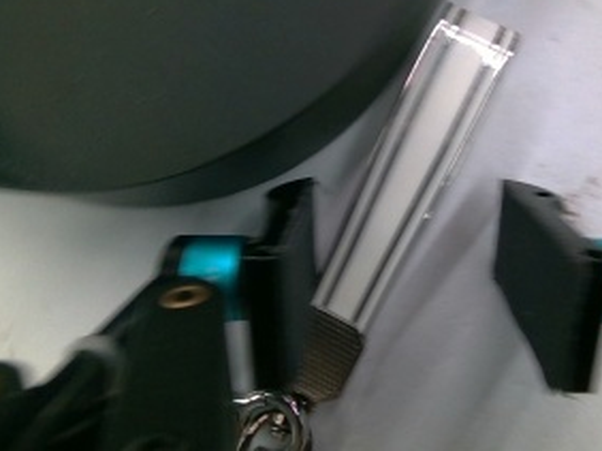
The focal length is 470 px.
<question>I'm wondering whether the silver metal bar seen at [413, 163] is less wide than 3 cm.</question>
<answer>Yep.</answer>
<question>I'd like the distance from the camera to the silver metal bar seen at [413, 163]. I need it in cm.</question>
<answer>11.4</answer>
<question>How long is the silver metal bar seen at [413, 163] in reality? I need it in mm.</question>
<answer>82</answer>
